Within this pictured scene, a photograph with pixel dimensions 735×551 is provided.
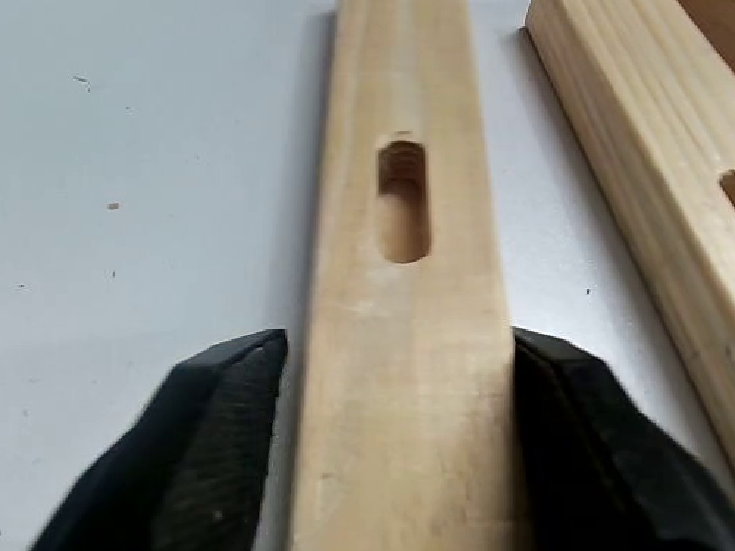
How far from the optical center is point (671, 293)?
9.5 cm

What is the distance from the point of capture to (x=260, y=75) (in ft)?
0.46

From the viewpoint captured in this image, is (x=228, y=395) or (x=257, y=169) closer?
(x=228, y=395)

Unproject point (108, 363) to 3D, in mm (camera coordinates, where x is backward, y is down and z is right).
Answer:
(-91, 18, -53)

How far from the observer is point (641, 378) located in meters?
0.09

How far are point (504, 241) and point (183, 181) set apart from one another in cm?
8.2

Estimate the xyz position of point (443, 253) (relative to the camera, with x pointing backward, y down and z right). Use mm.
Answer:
(-89, -4, 15)

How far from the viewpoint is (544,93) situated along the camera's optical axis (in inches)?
5.41

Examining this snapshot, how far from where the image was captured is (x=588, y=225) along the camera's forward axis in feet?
0.36

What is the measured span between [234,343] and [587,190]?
0.10 m

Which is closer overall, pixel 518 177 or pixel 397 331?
pixel 397 331

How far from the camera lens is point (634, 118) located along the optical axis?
10.6 centimetres

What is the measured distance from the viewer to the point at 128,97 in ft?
0.43

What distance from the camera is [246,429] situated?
0.234 ft

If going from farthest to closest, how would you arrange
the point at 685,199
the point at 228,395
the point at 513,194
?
the point at 513,194
the point at 685,199
the point at 228,395

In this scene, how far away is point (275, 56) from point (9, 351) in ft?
0.35

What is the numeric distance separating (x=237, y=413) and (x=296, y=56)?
117 millimetres

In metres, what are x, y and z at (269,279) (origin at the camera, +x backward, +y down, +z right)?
(-0.101, 0.001, -0.022)

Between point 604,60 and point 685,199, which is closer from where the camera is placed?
point 685,199

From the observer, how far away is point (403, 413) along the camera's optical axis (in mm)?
76

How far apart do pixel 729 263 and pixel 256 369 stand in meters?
0.09

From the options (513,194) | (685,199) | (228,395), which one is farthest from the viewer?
(513,194)

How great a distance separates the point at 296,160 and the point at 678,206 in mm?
90
